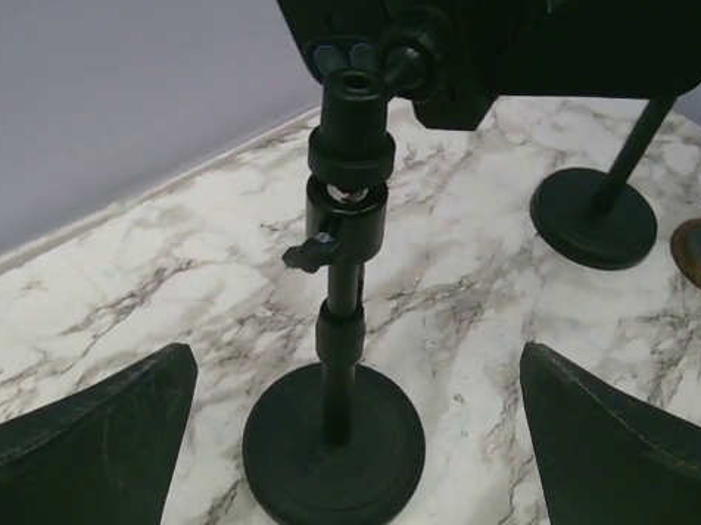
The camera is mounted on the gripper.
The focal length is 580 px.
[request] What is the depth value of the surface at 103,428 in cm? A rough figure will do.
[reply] 10cm or so.
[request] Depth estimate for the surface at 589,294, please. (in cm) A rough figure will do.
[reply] Around 46cm.
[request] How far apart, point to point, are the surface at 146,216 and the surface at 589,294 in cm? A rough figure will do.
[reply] Straight line: 36cm.
